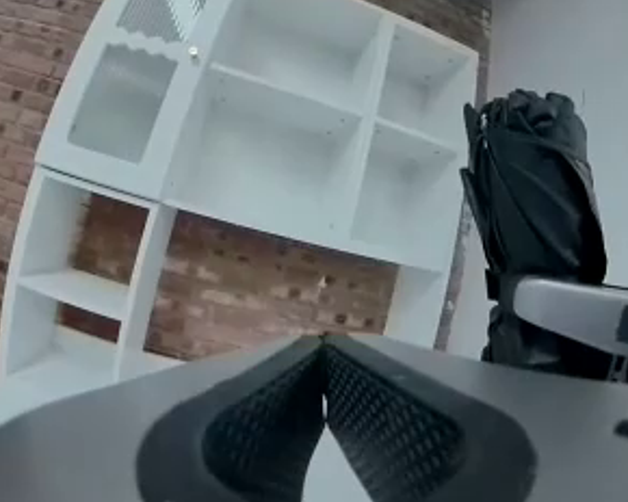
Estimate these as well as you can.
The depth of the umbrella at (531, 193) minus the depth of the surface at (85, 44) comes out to -37.1 cm.
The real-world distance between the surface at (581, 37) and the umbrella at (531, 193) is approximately 110.0 cm.
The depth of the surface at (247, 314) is 100.4 cm.
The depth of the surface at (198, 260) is 94.9 cm.
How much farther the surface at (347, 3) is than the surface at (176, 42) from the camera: 9.7 cm.
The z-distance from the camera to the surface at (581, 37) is 70.5 cm.
